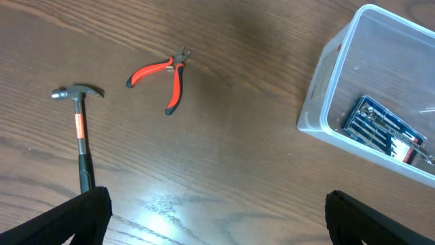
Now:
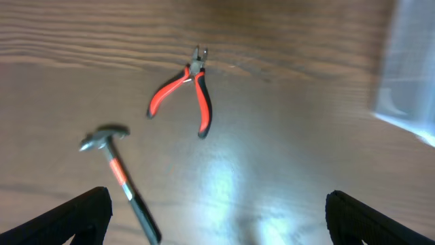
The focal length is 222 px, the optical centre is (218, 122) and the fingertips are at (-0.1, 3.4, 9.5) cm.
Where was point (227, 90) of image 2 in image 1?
[198, 84]
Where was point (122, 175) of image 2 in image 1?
[81, 130]
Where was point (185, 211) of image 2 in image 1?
[130, 181]
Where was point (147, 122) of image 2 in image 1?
[123, 91]
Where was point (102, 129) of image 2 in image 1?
[79, 85]
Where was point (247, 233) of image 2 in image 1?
[183, 213]
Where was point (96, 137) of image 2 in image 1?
[69, 90]
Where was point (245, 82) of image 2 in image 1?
[213, 82]
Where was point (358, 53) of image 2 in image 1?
[292, 84]
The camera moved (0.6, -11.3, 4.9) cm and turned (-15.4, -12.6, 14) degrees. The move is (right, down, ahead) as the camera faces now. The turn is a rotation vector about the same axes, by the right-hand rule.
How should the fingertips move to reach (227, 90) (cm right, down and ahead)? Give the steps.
In image 1: (198, 84)
Lens distortion: small
Corrected for the turn = (198, 84) rotated by (15.4, 12.6, -14) degrees = (230, 19)
Shift in y = 19 - 90 = -71 px
Pixels from centre = 19 - 122 = -103 px
Depth = (focal length * move down - pixels from centre * move ahead) / shift = (222 * (-11.3) - (-103) * 4.9) / (-71) = (-2508.6 - (-504.7)) / (-71) = -2003.9 / (-71) = 28.2 cm
Right of the camera = (x - centre x) * depth / focal length = (227 - 218) * 28.2 / 222 = 1.1 cm
Down from the camera = (y - centre y) * depth / focal length = (90 - 122) * 28.2 / 222 = -4.1 cm
From the fingertips = (right, down, depth) - fingertips = (1.1, -4.1, 28.2) - (-0.1, 3.4, 9.5) = (1.2, -7.5, 18.7) cm
Between the fingers? no
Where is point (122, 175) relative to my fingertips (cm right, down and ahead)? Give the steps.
In image 1: (81, 130)
Lens distortion: small
Corrected for the turn = (81, 130) rotated by (15.4, 12.6, -14) degrees = (139, 97)
Shift in y = 97 - 175 = -78 px
Pixels from centre = 97 - 122 = -25 px
Depth = (focal length * move down - pixels from centre * move ahead) / shift = (222 * (-11.3) - (-25) * 4.9) / (-78) = (-2508.6 - (-122.5)) / (-78) = -2386.1 / (-78) = 30.6 cm
Right of the camera ~ -13.5 cm
Down from the camera ~ 7.4 cm
From the fingertips = (right, down, depth) - fingertips = (-13.5, 7.4, 30.6) - (-0.1, 3.4, 9.5) = (-13.4, 4.0, 21.1) cm
Between the fingers? no
